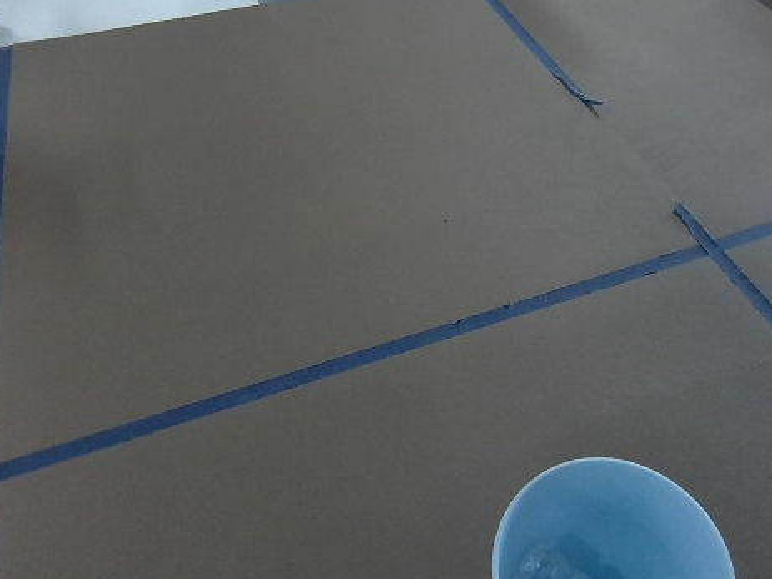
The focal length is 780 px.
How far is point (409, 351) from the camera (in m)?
0.409
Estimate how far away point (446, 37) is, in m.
0.650
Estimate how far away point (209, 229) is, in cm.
47.5
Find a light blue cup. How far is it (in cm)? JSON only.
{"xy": [624, 524], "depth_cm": 28.0}
